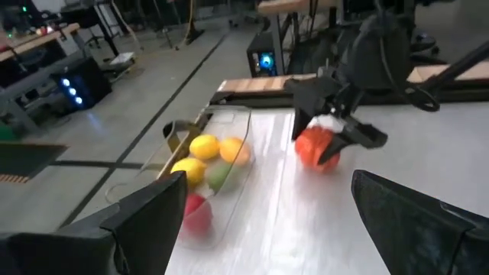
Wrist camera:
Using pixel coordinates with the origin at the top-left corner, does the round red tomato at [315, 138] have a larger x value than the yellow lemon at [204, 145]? yes
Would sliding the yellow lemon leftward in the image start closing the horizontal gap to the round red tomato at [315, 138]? no
